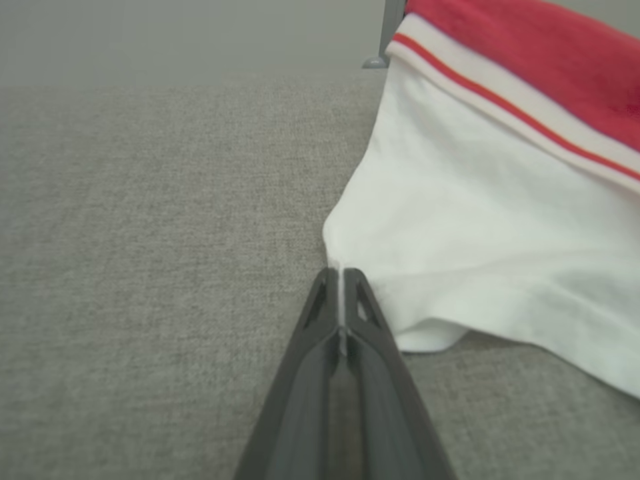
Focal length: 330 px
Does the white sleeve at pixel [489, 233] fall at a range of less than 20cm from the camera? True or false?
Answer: True.
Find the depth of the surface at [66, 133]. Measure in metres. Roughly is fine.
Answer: About 0.16m.
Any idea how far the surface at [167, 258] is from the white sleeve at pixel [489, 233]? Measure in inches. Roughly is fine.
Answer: Looks like 4in.
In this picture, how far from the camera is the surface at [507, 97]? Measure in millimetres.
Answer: About 116mm from the camera.
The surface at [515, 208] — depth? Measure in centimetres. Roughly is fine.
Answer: Somewhere near 11cm.
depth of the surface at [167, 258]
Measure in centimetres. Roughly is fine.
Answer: 11cm.
